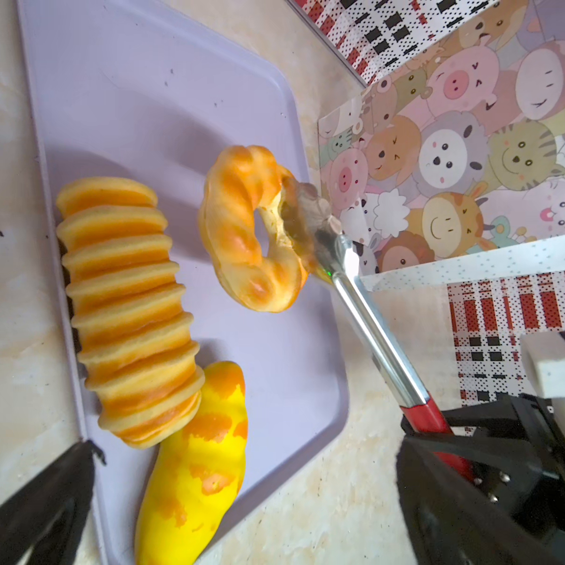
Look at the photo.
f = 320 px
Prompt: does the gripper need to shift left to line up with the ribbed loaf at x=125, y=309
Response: yes

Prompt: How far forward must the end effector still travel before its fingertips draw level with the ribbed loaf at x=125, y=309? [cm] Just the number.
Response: 8.2

